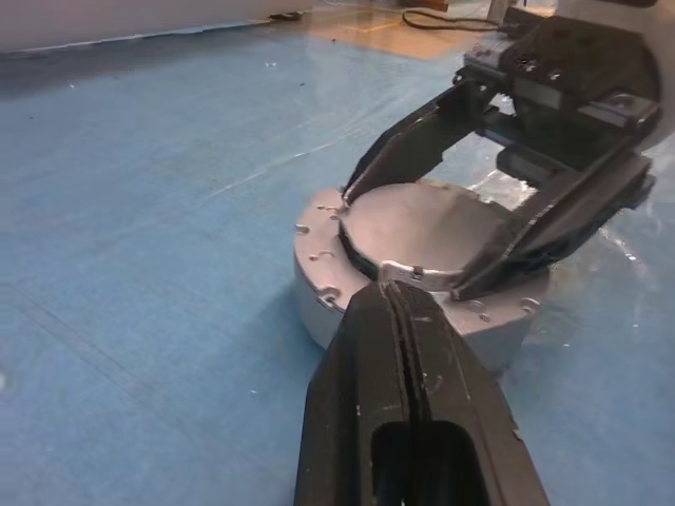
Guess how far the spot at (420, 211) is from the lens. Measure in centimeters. 15.6 centimeters or so.
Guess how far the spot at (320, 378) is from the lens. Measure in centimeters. 6.7 centimeters or so.
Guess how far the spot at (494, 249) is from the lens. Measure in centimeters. 12.4 centimeters or so.
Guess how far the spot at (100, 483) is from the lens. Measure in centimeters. 12.0 centimeters or so.
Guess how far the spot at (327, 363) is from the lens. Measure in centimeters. 7.0 centimeters or so.
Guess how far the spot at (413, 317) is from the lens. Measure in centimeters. 7.6 centimeters or so.
